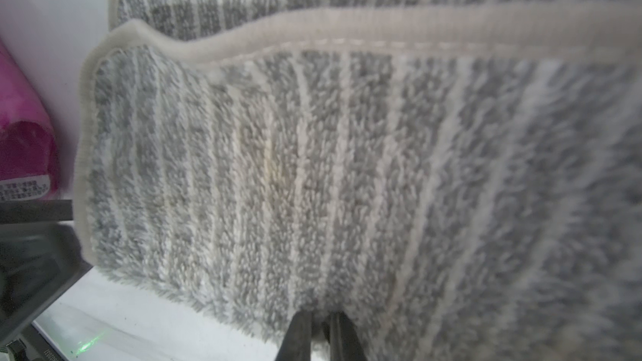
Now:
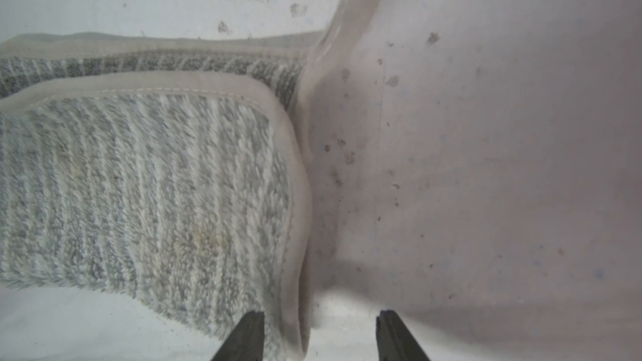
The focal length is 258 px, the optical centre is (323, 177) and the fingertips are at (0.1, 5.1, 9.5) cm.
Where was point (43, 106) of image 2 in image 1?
[258, 60]
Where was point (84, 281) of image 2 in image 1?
[257, 330]
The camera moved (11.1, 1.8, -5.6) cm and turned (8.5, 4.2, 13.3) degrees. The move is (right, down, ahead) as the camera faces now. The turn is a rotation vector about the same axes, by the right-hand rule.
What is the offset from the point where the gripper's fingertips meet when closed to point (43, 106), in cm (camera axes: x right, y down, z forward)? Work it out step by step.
Match in image 1: (258, 60)
Lens distortion: small
With the camera's turn undone = (258, 60) rotated by (-8.5, -4.2, -13.3) degrees = (221, 120)
Disparity in x = 221 − 43 = 178 px
Pixels from centre = 221 − 323 = -102 px
Depth = (focal length × move right − pixels from centre × move ahead) ÷ disparity = (258 × 11.1 − (-102) × (-5.6)) ÷ 178 = (2863.8 − 571.2) ÷ 178 = 2292.6 ÷ 178 = 12.9 cm
Right of the camera ≈ -14.1 cm
Down from the camera ≈ -3.3 cm
From the fingertips = (right, down, depth) − fingertips = (-14.1, -3.3, 12.9) − (0.1, 5.1, 9.5) = (-14.2, -8.4, 3.4) cm
Would closing now pinch that exact spot? no
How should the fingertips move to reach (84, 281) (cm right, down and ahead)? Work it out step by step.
Match in image 1: (257, 330)
Lens distortion: small
With the camera's turn undone = (257, 330) rotated by (-8.5, -4.2, -13.3) degrees = (275, 406)
Disparity in x = 275 − 84 = 191 px
Pixels from centre = 275 − 323 = -48 px
Depth = (focal length × move right − pixels from centre × move ahead) ÷ disparity = (258 × 11.1 − (-48) × (-5.6)) ÷ 191 = (2863.8 − 268.8) ÷ 191 = 2595 ÷ 191 = 13.6 cm
Right of the camera ≈ -12.7 cm
Down from the camera ≈ 5.1 cm
From the fingertips = (right, down, depth) − fingertips = (-12.7, 5.1, 13.6) − (0.1, 5.1, 9.5) = (-12.8, 0.0, 4.1) cm
Would closing now pinch that exact spot? no
